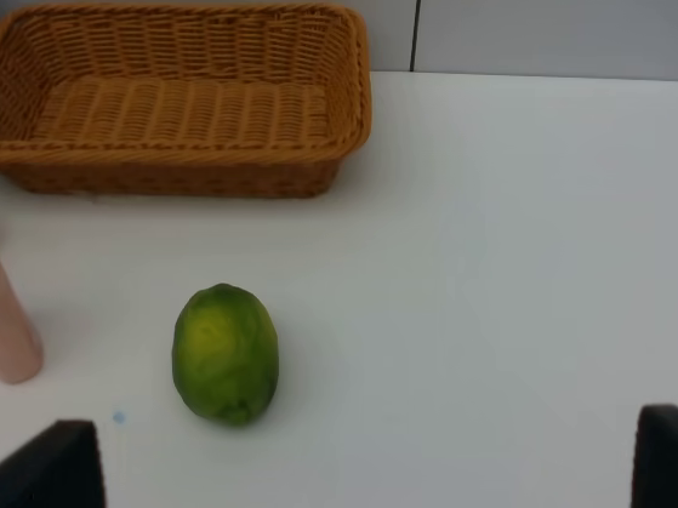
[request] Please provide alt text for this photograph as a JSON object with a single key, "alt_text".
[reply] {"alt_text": "A green fruit on a white table in front of an empty brown wicker basket, with a pink object at the left edge."}
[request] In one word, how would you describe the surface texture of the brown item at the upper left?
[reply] Woven
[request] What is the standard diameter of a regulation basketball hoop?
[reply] A regulation basketball hoop has an inside diameter of 18 inches, or about 46 centimetres.
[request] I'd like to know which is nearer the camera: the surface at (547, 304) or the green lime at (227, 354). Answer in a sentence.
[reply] Weighing the surface at (547, 304) against the green lime at (227, 354) for camera distance, the nearer is the green lime at (227, 354).
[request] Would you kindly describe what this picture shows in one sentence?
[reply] The picture shows a white tabletop holding a rounded green fruit and an empty brown basket, with part of a pink object at the left and dark gripper tips at the lower corners.
